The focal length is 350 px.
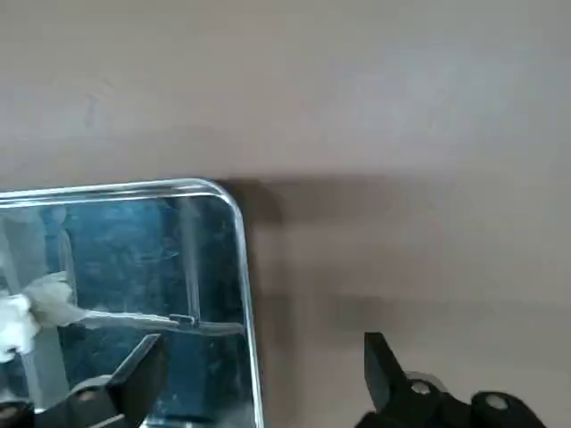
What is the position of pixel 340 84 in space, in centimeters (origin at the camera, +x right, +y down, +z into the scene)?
(2.9, -7.0, 18.3)

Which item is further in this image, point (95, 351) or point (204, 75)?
point (95, 351)

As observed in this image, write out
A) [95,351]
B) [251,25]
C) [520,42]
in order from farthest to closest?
[95,351] → [251,25] → [520,42]

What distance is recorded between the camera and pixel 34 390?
0.822ft

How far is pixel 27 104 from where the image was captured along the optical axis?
22.6cm

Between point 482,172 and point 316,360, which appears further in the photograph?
point 316,360

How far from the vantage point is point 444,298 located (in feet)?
0.628

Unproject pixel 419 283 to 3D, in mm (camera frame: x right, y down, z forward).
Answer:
(75, 38, 193)

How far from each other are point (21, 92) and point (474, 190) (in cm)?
28.3

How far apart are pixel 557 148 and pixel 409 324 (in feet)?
0.385

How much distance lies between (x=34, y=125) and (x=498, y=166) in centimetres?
28.3

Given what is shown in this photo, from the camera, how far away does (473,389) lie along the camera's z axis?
0.646ft

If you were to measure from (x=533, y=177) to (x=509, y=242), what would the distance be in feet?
0.114

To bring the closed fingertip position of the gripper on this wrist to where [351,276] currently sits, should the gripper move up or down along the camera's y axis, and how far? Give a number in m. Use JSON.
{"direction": "up", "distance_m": 0.019}

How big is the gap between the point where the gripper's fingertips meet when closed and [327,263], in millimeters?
63

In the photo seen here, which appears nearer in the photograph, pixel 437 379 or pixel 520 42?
pixel 520 42

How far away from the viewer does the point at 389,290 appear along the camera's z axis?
197 mm

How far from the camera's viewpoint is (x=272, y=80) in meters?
0.190

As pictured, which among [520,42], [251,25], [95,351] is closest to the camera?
[520,42]

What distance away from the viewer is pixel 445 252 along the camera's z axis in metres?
0.187

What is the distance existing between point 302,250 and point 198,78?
0.117 meters

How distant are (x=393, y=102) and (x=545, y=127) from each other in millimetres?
73

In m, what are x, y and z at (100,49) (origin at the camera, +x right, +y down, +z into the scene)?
(-0.113, -0.101, 0.208)

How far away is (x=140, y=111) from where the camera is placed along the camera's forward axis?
0.210m

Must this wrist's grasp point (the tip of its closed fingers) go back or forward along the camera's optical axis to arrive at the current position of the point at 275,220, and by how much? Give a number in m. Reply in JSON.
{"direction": "forward", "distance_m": 0.049}

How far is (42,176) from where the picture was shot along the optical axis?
0.233 meters

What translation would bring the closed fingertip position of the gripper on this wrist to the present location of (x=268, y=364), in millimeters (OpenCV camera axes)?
(-3, 41, 66)
